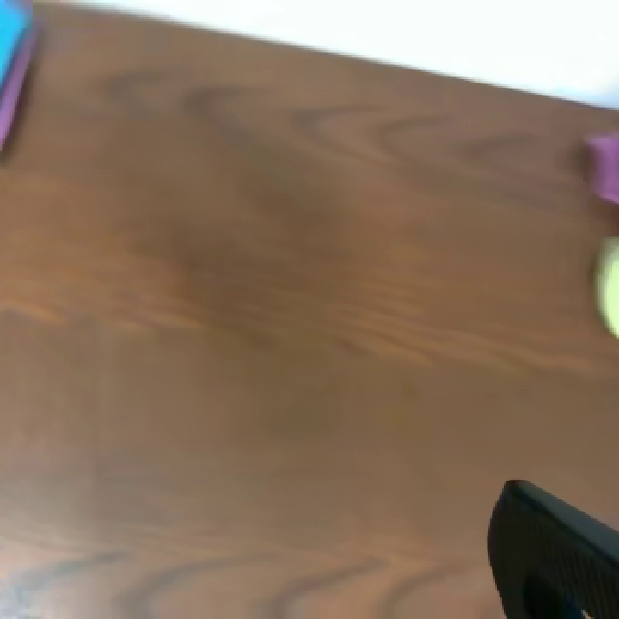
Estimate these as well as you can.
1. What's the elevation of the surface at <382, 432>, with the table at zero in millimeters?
about 0 mm
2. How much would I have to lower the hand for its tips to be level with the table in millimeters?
about 383 mm
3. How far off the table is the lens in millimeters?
about 482 mm
